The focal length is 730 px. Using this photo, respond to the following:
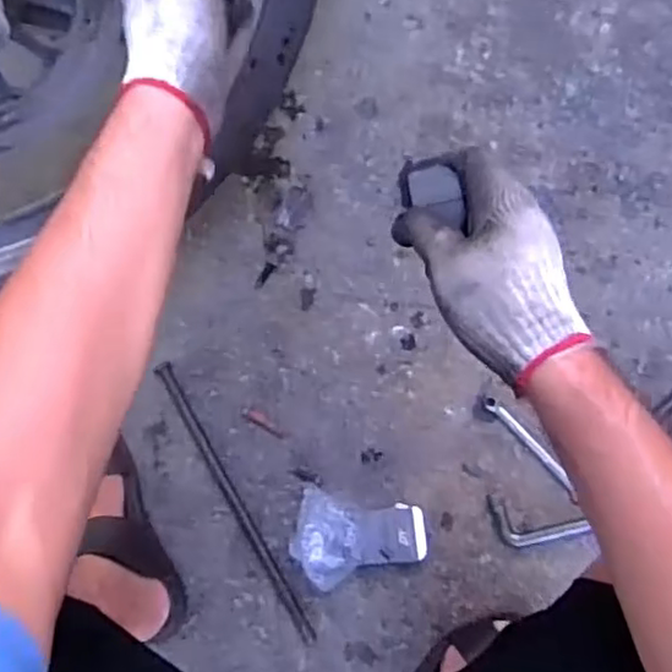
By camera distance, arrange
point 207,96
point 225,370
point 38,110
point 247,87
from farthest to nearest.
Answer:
point 225,370
point 247,87
point 38,110
point 207,96

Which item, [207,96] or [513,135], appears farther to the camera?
[513,135]

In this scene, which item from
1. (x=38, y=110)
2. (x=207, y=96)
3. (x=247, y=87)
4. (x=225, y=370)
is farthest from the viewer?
(x=225, y=370)

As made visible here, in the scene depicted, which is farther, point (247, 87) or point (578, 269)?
point (578, 269)

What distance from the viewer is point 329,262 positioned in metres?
0.785

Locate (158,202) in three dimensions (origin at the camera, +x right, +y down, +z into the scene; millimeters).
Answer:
(-94, -70, 388)

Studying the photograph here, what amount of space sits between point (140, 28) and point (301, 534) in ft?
1.604

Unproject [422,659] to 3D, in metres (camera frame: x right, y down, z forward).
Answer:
(0.093, 0.348, 0.772)

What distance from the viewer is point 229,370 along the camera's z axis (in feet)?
2.632

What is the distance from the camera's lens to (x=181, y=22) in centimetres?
40.9

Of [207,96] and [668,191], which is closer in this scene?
[207,96]

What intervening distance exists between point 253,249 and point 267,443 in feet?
0.699

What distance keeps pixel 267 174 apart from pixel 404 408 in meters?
0.291

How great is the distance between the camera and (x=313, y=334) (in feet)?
2.575

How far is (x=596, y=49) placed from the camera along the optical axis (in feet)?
2.386

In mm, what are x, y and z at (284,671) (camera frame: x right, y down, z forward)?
(-58, 376, 808)

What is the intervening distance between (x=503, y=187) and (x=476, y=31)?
434 mm

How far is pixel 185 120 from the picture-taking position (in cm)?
41.6

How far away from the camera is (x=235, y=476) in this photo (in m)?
0.807

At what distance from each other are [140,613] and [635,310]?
58.3 centimetres

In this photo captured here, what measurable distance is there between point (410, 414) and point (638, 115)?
377 mm

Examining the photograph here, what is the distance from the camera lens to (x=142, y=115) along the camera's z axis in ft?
1.305

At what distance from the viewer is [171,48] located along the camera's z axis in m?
0.410
